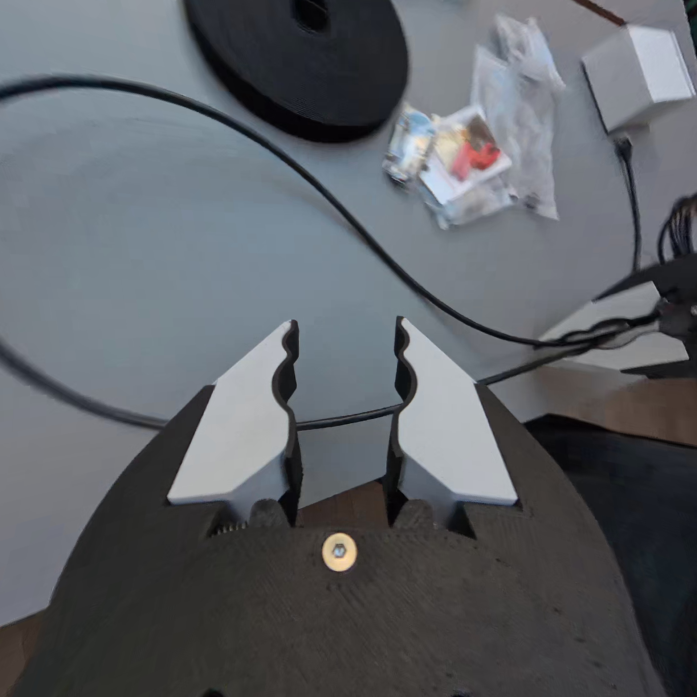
Relative to the camera, the point at column 407, row 524 sits at a depth of 57 mm.
The range from the camera to the point at column 93, row 320 is 175 mm.
In camera coordinates, the point at column 660, row 420 has a depth of 1830 mm.
Relative to the camera, the point at column 189, row 477 sits at a depth of 66 mm.
Measured from the camera, the farther of the point at column 396, row 62 and the point at column 17, row 484 is the point at column 396, row 62.
